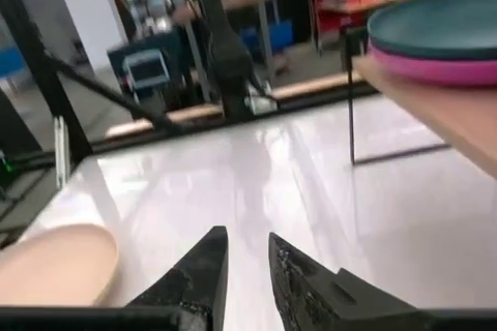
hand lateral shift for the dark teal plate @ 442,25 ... 21 cm right
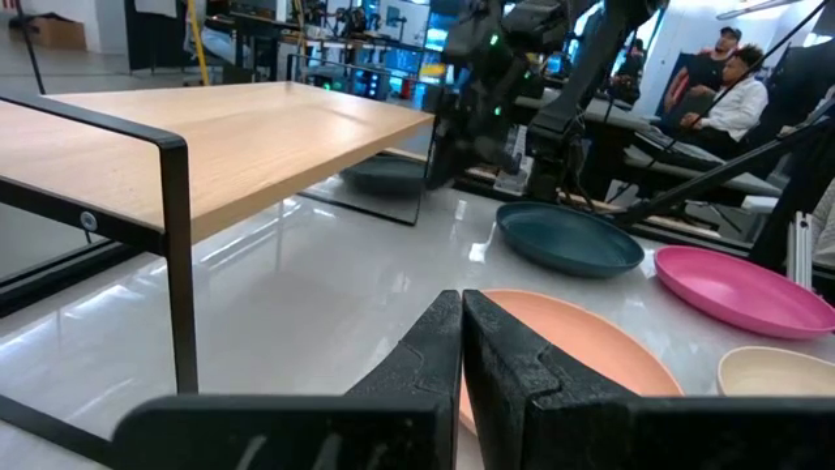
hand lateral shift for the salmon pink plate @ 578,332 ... 14 cm right
